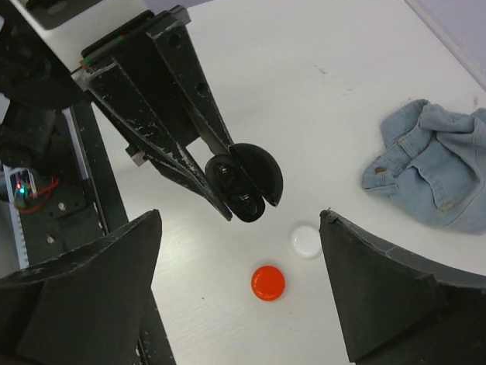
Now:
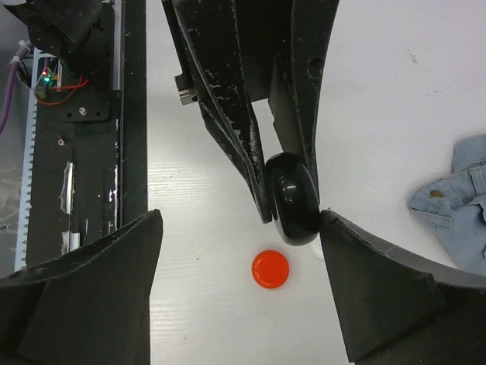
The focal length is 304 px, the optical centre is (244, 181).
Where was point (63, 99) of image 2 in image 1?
[42, 202]
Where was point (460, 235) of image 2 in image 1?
[409, 196]
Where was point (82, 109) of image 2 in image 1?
[61, 204]
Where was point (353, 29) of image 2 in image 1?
[266, 65]
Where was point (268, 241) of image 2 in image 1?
[259, 259]
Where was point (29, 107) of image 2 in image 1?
[12, 220]
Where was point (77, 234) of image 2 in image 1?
hidden
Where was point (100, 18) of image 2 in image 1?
[55, 125]
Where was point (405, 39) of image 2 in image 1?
[309, 58]
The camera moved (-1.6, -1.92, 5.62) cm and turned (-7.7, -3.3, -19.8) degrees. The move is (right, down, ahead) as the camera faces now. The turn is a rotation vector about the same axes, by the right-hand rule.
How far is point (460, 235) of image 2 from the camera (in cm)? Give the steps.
Match in image 1: (409, 196)
Lens distortion: small
With the camera's turn undone = (409, 196) rotated by (7.7, 3.3, 19.8) degrees = (422, 215)
Parallax in x = 422 − 460 = -38 px
Pixels from centre = 422 − 244 = 178 px
Depth = (focal length × move right − pixels from centre × move ahead) ÷ parallax = (304 × (-1.6) − 178 × 5.62) ÷ (-38) = (-486.4 − 1000.36) ÷ (-38) = -1486.76 ÷ (-38) = 39.1 cm
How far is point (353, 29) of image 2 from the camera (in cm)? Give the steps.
Match in image 1: (266, 65)
Lens distortion: small
With the camera's turn undone = (266, 65) rotated by (7.7, 3.3, 19.8) degrees = (333, 34)
Parallax in x = 333 − 353 = -20 px
Pixels from centre = 333 − 244 = 89 px
Depth = (focal length × move right − pixels from centre × move ahead) ÷ parallax = (304 × (-1.6) − 89 × 5.62) ÷ (-20) = (-486.4 − 500.18) ÷ (-20) = -986.58 ÷ (-20) = 49.3 cm
